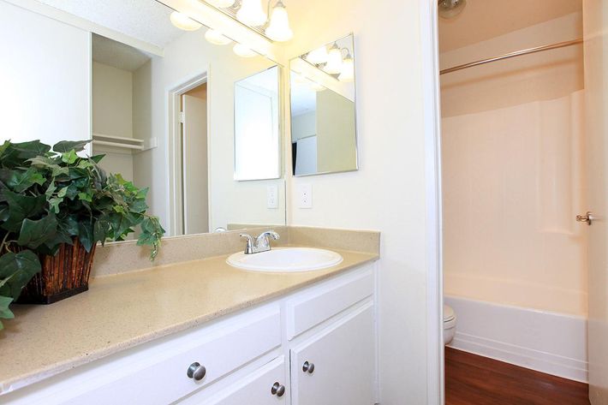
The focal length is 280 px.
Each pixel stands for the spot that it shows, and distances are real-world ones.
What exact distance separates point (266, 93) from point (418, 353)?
152cm

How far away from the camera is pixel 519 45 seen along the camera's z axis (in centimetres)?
221

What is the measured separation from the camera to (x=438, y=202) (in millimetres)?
1155

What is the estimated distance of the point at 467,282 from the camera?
95.6 inches

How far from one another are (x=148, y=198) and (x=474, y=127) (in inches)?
101

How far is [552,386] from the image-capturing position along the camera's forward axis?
154cm

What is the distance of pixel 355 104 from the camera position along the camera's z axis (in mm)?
1378

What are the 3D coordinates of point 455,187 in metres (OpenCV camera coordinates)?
(1.38, -0.13, 2.55)

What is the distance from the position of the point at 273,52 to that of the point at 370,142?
831 mm

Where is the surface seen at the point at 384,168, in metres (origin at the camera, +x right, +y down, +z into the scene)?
(0.37, -0.16, 1.29)

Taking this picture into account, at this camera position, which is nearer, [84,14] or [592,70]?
[84,14]

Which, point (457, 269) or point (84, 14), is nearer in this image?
point (84, 14)

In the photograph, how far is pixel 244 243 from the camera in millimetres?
1428

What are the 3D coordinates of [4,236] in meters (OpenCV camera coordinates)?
(-0.63, 0.07, 0.59)

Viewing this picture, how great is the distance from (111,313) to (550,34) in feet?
10.1

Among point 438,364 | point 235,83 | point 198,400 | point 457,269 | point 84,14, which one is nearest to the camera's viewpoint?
point 198,400

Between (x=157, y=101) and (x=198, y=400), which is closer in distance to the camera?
(x=198, y=400)

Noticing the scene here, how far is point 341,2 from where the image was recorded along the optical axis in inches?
56.3

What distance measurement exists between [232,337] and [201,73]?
3.84ft

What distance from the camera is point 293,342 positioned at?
2.83ft

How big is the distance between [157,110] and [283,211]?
814mm

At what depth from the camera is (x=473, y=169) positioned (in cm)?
246

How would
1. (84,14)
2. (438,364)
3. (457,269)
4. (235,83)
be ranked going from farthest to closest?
(457,269)
(235,83)
(438,364)
(84,14)
